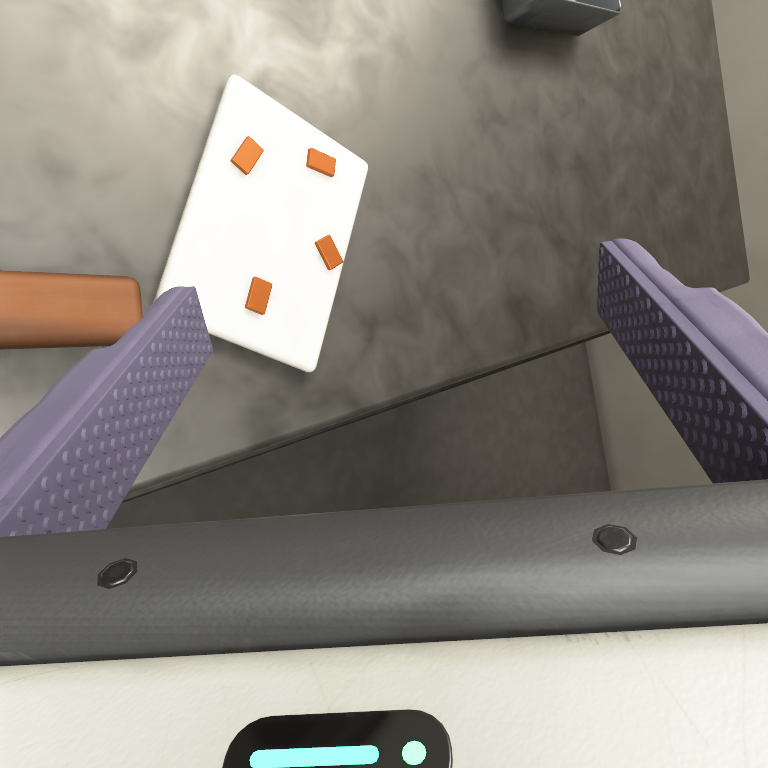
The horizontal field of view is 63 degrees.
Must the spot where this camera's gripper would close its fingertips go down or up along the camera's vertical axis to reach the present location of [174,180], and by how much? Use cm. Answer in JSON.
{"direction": "up", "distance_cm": 12.2}

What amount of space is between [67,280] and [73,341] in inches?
1.47

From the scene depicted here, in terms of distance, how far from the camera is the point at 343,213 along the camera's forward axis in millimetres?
542

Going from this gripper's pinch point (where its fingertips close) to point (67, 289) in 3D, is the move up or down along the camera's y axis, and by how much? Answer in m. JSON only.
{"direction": "up", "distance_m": 0.030}

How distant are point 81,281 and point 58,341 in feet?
0.131

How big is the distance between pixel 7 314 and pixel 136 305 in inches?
3.00

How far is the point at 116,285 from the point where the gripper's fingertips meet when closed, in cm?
26.9

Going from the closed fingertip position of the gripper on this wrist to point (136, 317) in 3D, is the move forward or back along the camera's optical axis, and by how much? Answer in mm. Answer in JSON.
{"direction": "forward", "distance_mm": 208}

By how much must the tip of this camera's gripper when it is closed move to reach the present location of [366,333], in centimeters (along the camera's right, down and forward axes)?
(-2.0, -1.8, 36.3)

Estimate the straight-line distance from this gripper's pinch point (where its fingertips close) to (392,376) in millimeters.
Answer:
380

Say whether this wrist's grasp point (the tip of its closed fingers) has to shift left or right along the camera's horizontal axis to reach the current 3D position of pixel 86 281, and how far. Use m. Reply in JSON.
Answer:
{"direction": "left", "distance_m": 0.190}

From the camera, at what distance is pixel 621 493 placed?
0.254 ft

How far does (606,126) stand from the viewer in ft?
2.720

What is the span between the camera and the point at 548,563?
0.069 metres

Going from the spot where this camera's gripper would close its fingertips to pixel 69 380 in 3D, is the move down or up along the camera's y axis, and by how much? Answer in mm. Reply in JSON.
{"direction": "down", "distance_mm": 27}

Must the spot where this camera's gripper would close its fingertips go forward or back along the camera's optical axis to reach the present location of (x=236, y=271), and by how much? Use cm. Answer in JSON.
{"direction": "forward", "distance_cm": 27.1}

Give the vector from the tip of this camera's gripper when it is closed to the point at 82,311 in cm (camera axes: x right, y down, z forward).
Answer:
(-19.1, -1.7, 18.4)

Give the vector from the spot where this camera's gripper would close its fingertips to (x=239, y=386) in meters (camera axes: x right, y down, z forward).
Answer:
(-0.116, 0.030, 0.283)

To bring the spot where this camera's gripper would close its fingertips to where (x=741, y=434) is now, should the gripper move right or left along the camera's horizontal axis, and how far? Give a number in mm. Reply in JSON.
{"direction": "right", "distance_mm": 60}

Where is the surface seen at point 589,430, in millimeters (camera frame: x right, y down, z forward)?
(704, 159, 2160)
